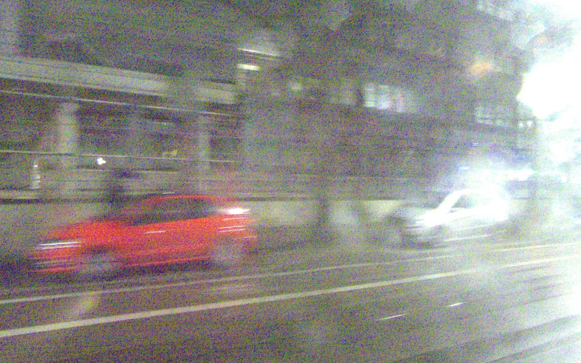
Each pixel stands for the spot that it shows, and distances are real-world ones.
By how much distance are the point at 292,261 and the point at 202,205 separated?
226 centimetres

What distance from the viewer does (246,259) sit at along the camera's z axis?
936 centimetres

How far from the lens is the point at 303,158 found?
27.0 metres

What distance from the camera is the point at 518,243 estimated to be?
1276 centimetres

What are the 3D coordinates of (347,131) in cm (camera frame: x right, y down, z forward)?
(366, -316, 2895)

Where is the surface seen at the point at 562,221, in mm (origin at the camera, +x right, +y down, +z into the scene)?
(9732, 1388, 16463)

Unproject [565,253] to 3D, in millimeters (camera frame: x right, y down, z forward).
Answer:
(6342, 1606, 10604)

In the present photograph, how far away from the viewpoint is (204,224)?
8343mm

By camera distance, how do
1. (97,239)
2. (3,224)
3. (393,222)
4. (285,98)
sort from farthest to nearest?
(285,98), (393,222), (3,224), (97,239)

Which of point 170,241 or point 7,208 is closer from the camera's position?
point 170,241

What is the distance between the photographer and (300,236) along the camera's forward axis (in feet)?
36.1

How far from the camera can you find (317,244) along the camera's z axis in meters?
10.3

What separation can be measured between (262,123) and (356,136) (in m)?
7.16

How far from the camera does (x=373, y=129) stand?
98.4ft

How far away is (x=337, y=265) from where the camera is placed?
28.3ft

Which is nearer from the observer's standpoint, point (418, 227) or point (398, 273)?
point (398, 273)

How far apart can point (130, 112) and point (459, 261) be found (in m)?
17.0

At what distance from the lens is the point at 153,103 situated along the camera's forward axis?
17770 mm

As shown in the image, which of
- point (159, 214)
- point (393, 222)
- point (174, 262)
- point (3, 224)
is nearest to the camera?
point (159, 214)

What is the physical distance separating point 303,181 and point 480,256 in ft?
56.4

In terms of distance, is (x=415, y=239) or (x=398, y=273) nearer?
(x=398, y=273)

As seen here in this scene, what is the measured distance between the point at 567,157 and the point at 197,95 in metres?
36.2

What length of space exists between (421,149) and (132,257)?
27.3 m
